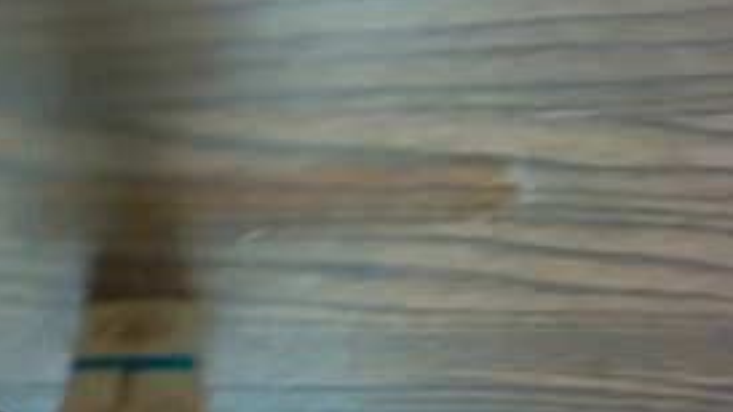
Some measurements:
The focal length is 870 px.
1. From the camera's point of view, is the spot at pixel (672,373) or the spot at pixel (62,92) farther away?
the spot at pixel (672,373)
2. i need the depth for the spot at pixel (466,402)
0.246 m
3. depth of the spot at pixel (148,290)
0.218 m
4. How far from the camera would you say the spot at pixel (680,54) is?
0.229 m
